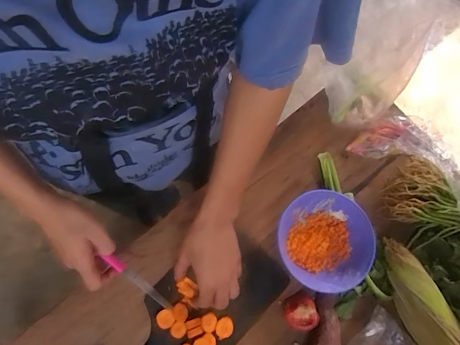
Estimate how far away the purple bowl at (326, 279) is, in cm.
57.8
